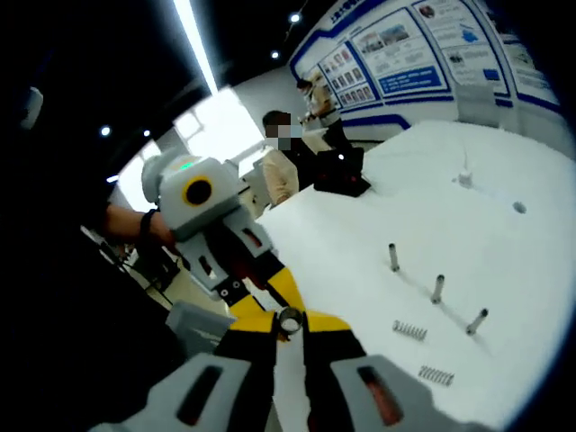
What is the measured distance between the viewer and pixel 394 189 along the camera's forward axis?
45.9 centimetres

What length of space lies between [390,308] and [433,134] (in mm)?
807

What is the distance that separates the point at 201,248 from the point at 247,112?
4510mm

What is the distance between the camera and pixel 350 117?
3.05 meters

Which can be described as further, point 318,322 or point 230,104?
point 230,104

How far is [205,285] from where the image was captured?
0.446 feet

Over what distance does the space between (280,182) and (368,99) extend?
2464 millimetres

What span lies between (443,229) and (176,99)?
4.75 meters

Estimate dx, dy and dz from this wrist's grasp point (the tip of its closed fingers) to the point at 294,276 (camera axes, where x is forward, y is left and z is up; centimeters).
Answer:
(27.1, -0.4, -5.3)

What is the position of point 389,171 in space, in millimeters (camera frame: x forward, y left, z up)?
(547, -323, 171)

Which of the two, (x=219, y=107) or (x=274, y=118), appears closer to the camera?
(x=274, y=118)

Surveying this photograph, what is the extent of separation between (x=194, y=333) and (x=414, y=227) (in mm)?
456

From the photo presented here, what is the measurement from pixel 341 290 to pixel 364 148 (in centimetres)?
321.3

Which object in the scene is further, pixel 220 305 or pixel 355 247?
pixel 220 305

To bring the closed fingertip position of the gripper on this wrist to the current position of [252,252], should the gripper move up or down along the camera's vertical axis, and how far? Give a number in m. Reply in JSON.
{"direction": "up", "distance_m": 0.037}

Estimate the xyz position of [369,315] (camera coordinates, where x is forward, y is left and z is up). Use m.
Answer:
(0.246, -0.119, -0.140)

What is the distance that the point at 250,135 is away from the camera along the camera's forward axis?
12.959 ft

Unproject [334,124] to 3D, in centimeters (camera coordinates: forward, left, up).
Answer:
(215.8, -55.8, 127.1)

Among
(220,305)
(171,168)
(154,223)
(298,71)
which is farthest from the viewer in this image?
(298,71)

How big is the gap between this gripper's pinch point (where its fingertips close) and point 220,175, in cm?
12.2

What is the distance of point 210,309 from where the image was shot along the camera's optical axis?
1.68m

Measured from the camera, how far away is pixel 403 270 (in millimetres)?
273

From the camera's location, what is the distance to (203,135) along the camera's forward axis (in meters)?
3.68

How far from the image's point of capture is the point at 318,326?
0.08 meters

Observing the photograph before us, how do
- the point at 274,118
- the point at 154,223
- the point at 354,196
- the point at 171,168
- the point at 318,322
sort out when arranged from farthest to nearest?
the point at 274,118 → the point at 354,196 → the point at 154,223 → the point at 171,168 → the point at 318,322

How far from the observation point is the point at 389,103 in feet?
6.61

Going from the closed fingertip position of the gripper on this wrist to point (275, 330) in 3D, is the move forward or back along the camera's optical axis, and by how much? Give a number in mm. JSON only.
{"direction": "back", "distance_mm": 40}
